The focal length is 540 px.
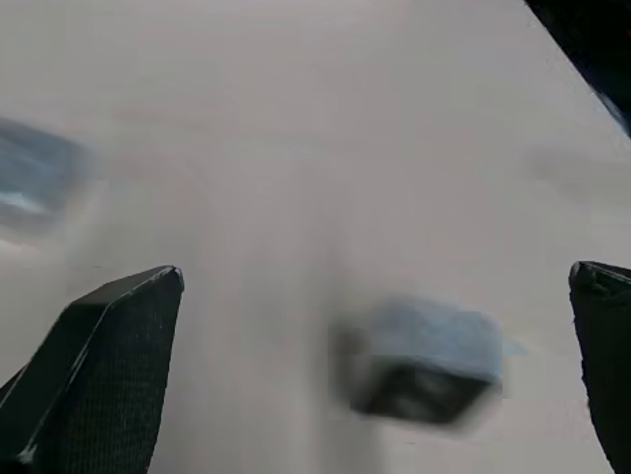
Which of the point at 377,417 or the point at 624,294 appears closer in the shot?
the point at 624,294

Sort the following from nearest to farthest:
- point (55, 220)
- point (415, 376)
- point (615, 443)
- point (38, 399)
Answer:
point (38, 399) < point (615, 443) < point (415, 376) < point (55, 220)

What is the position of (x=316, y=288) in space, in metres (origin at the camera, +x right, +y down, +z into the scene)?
(0.000, 0.022, 0.228)

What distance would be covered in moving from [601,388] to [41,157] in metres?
0.211

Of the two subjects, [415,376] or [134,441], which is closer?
[134,441]

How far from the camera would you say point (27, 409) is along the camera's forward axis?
0.059 metres

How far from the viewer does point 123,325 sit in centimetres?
7.5

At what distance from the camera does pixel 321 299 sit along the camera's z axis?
22.4 cm

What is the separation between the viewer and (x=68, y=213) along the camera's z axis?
0.225 metres

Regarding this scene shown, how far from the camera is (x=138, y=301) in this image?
0.081 metres

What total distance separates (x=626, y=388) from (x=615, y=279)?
0.058 feet

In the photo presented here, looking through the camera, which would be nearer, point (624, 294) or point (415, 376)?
point (624, 294)

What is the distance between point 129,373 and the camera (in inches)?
2.95

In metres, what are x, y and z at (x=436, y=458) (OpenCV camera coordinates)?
(0.041, 0.075, 0.181)

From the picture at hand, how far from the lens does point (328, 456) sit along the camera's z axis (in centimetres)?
17.6

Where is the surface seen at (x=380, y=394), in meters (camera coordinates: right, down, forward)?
(0.022, 0.053, 0.183)

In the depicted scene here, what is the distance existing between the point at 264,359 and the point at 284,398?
17 mm

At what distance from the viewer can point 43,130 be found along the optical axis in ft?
0.839

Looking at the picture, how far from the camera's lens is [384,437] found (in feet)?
0.605

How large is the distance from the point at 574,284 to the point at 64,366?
8.3cm

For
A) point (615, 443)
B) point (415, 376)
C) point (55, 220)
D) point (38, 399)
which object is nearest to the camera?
point (38, 399)

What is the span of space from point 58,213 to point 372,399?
0.147m
